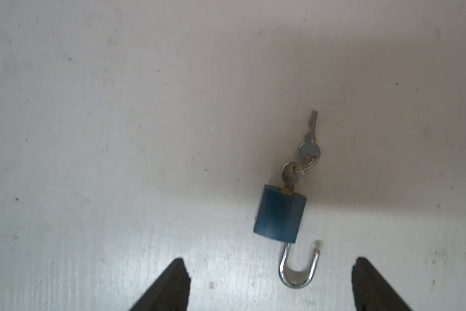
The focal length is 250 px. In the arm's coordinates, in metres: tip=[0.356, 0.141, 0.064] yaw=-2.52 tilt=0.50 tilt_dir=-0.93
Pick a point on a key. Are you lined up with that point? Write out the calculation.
Key: pixel (288, 174)
Going straight down, the gripper lands at: (268, 227)
Gap right in the image ≈ 0.011 m
Gap up in the image ≈ 0.026 m
Image right, in the arm's axes = (cos(yaw), sin(yaw)) = (cos(-2.52), sin(-2.52)) = (-0.813, -0.582)
Image up, in the arm's axes = (-sin(yaw), cos(yaw)) = (0.582, -0.813)
Move = gap right · image right + gap up · image up = 0.011 · (-0.813, -0.582) + 0.026 · (0.582, -0.813) = (0.006, -0.028) m
Target = tip + move = (0.356, 0.141) + (0.006, -0.028) = (0.362, 0.113) m
Length of the move = √(0.006² + (-0.028)²) = 0.029 m
Lined up (within 0.02 m)? 0.029 ≥ 0.02, so no
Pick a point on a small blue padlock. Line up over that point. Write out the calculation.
Small blue padlock: pixel (279, 212)
Going straight down, the gripper lands at: (268, 227)
Gap right in the image ≈ 0.005 m
Gap up in the image ≈ 0.007 m
Image right, in the arm's axes = (cos(yaw), sin(yaw)) = (cos(-2.52), sin(-2.52)) = (-0.813, -0.582)
Image up, in the arm's axes = (-sin(yaw), cos(yaw)) = (0.582, -0.813)
Move = gap right · image right + gap up · image up = 0.005 · (-0.813, -0.582) + 0.007 · (0.582, -0.813) = (0.000, -0.009) m
Target = tip + move = (0.356, 0.141) + (0.000, -0.009) = (0.356, 0.132) m
Length of the move = √(0.000² + (-0.009)²) = 0.009 m
Lined up already (within 0.02 m)? 0.009 < 0.02, so yes
